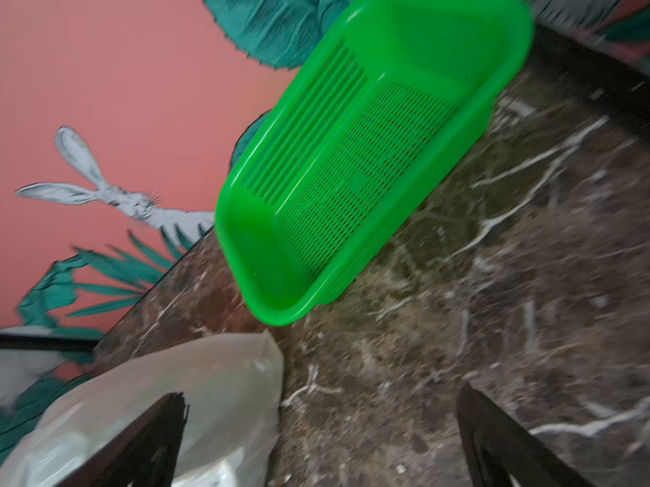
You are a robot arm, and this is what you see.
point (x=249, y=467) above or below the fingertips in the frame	below
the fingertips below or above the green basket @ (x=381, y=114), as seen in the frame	below
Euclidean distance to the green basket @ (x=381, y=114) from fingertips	0.405 metres
